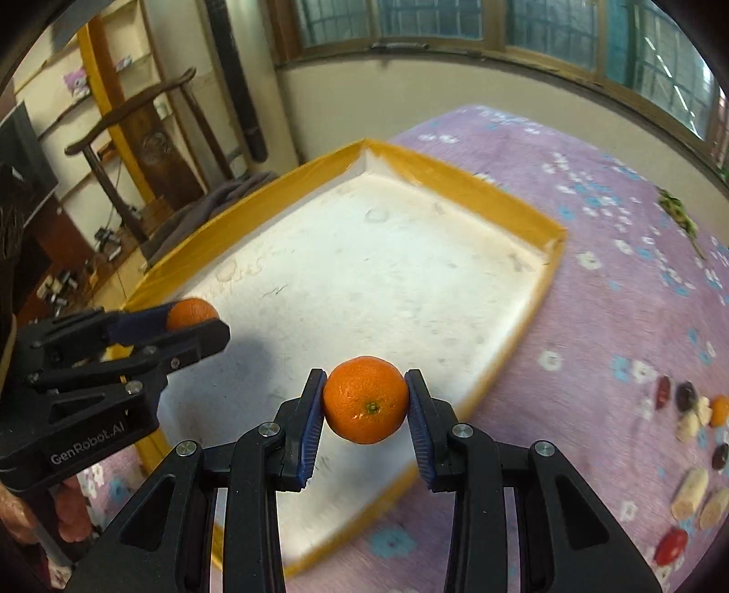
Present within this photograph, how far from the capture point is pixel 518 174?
29.2cm

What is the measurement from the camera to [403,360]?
0.560ft

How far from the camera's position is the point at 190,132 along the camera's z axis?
1260 mm

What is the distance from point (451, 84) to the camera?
91.3cm

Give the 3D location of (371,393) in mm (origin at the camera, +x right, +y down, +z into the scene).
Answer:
(3, 32, 97)

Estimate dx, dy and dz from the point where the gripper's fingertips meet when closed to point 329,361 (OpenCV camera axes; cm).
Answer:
(-2.2, -0.1, 4.5)

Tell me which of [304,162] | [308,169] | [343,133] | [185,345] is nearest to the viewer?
[185,345]

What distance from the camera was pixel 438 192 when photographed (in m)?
0.25

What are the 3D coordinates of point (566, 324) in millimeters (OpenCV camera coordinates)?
(153, 15, 170)

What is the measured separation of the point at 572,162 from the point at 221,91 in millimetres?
1858

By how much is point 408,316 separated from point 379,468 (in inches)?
3.92

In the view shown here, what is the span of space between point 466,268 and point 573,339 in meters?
0.10

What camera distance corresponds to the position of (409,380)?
111 millimetres

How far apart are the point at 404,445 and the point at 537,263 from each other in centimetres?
18.0

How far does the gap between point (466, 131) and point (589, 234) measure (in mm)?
268

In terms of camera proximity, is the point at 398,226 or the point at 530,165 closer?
the point at 398,226

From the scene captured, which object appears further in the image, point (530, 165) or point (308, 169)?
point (530, 165)

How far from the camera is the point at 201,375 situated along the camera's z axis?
172mm

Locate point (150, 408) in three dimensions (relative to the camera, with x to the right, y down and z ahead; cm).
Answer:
(-7.0, 3.4, 6.8)

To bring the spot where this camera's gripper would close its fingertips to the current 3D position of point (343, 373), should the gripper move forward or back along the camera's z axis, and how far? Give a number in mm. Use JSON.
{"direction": "back", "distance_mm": 24}

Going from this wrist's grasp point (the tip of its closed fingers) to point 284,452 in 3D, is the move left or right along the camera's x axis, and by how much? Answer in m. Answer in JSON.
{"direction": "left", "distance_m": 0.024}

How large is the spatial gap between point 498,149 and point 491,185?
196 mm

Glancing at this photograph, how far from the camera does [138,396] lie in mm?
65

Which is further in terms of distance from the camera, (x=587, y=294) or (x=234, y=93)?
(x=234, y=93)

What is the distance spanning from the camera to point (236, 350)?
0.599ft

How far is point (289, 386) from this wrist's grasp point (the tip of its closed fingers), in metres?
0.06

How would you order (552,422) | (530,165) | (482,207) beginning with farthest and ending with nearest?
(530,165), (482,207), (552,422)
